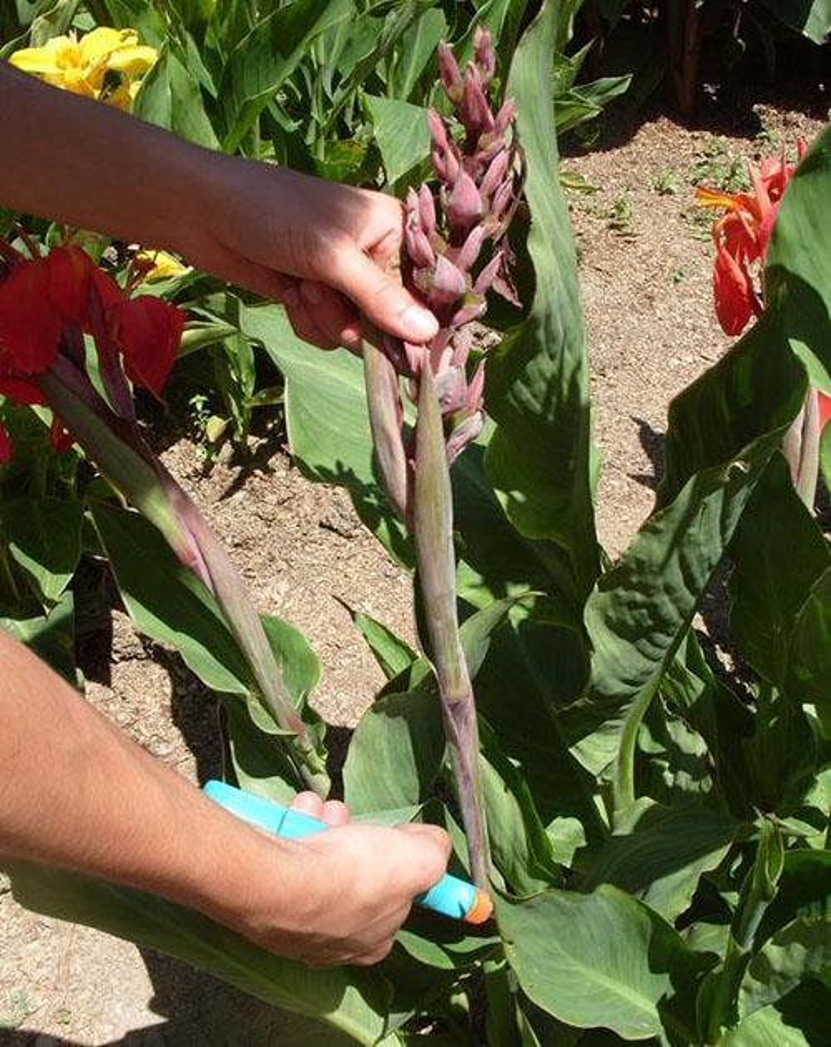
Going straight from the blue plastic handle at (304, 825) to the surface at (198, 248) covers 33.3 centimeters.
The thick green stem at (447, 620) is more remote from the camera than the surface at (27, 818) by 19.8 centimeters.
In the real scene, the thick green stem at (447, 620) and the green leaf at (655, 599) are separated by 14.8 centimeters, point to point.
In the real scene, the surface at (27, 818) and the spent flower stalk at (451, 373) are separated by 30.5 centimeters, point to point.
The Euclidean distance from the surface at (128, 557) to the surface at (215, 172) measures 29.9 centimeters.
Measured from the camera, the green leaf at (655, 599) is 117.7 centimeters away.
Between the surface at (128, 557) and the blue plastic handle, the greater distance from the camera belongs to the surface at (128, 557).
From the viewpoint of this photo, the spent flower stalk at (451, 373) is 103.2 centimeters away.
